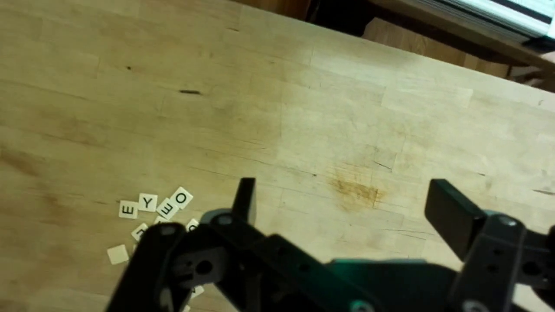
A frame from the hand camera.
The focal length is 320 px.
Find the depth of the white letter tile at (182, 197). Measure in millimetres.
~348 mm
